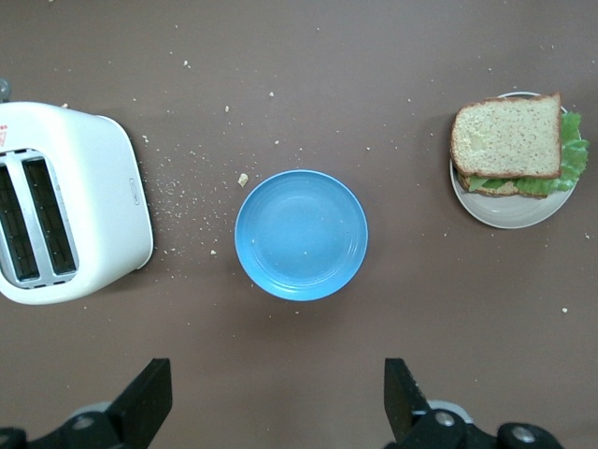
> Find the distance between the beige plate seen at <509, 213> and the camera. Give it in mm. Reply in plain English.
Along the camera's viewing axis, the beige plate seen at <509, 213> is 558 mm out.
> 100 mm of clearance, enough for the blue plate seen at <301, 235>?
no
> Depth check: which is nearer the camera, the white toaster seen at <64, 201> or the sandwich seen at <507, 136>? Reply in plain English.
Between the white toaster seen at <64, 201> and the sandwich seen at <507, 136>, the one more in the foreground is the white toaster.
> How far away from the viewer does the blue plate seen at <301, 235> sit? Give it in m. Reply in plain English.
The blue plate seen at <301, 235> sits 0.558 m from the camera.
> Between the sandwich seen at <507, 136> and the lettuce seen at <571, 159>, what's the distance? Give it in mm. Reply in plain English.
The direct distance between the sandwich seen at <507, 136> and the lettuce seen at <571, 159> works out to 110 mm.
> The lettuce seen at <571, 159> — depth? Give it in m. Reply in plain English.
The camera sees the lettuce seen at <571, 159> at a depth of 0.517 m.
